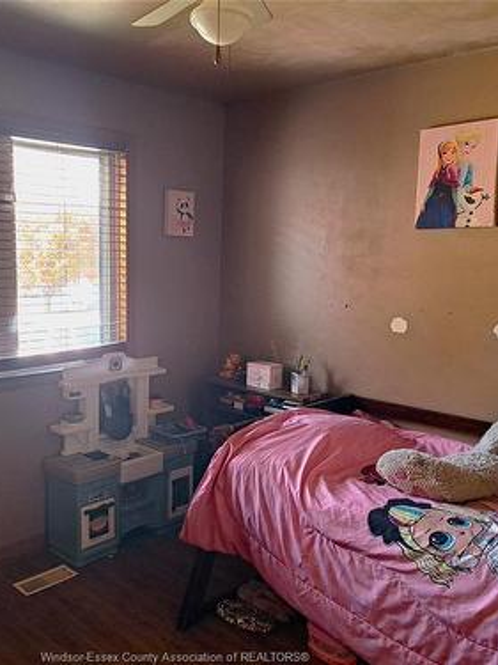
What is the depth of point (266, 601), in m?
2.49
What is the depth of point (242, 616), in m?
2.40
